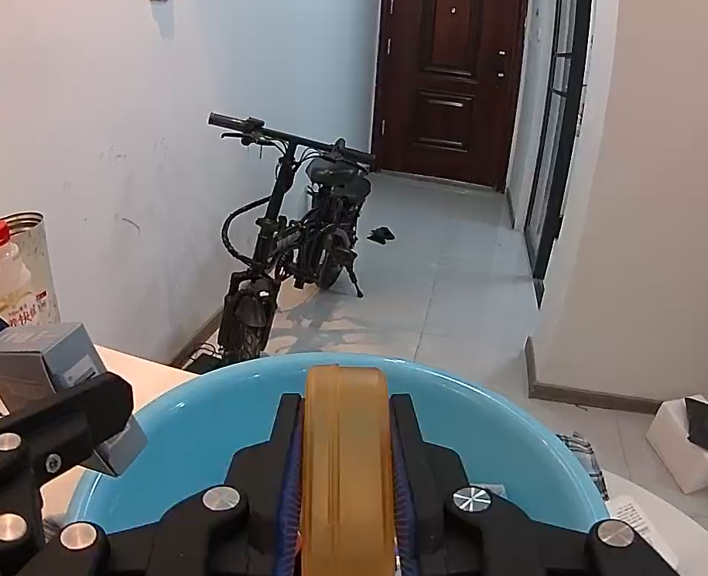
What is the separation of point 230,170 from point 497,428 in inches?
63.31

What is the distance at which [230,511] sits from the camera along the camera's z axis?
71mm

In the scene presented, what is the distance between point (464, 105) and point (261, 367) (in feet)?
12.125

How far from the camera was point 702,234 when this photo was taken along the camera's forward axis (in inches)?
45.78

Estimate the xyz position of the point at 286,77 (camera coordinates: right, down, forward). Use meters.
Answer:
(-0.305, -0.965, 2.009)

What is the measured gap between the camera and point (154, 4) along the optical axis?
3.425 ft

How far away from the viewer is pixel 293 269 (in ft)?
5.886

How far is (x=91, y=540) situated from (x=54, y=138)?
108.5 centimetres

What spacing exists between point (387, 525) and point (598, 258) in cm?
142.9

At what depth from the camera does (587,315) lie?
139.6 cm

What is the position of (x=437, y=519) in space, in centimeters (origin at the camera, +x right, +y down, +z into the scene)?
(1.4, 3.9, 7.2)

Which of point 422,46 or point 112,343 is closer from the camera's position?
point 112,343

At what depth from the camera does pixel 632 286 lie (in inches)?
51.52

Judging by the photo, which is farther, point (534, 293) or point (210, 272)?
point (534, 293)

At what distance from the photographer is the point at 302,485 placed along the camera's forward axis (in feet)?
0.319

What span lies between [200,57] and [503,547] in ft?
5.159

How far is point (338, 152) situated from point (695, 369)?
142.2 cm

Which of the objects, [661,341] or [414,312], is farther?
[414,312]

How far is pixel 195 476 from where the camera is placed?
0.295m

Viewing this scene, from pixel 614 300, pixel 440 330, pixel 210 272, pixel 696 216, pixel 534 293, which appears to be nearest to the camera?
pixel 696 216

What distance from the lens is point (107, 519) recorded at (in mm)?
213

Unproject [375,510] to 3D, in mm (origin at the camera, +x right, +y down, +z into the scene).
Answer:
(5, 47, 93)

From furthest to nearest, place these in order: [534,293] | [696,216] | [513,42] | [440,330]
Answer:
1. [513,42]
2. [534,293]
3. [440,330]
4. [696,216]
